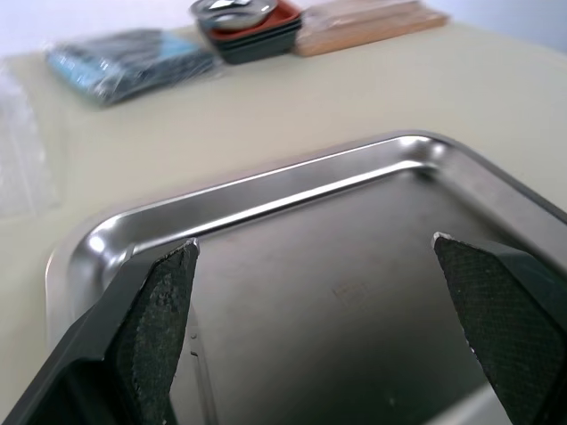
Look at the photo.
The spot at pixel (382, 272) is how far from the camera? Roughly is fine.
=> approx. 9 inches
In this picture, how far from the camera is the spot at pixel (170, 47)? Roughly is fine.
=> approx. 18 inches
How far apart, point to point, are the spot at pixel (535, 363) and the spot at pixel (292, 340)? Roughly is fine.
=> approx. 5 inches
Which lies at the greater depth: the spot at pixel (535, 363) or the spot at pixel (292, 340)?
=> the spot at pixel (292, 340)
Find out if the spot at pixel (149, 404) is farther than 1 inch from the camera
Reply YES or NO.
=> YES
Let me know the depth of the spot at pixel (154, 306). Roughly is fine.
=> approx. 3 inches
